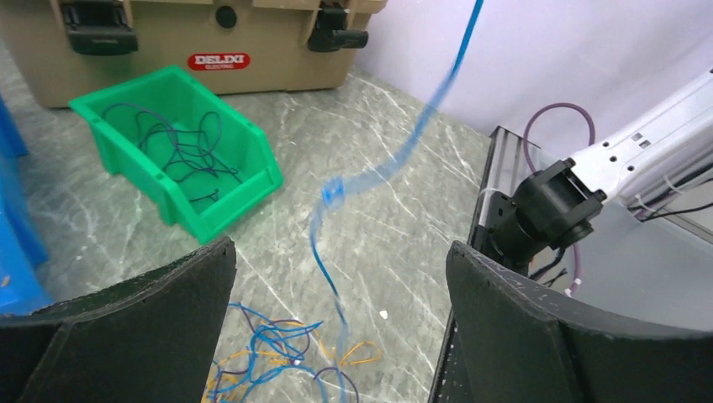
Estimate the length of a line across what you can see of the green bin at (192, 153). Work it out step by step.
True size: about 18.6 cm
Opposite edges: (113, 86), (249, 208)
Size in the image = sqrt((249 - 113)^2 + (208 - 86)^2) = 183 px
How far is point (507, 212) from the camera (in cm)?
49.2
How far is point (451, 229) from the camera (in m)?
0.505
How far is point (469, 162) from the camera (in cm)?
61.3
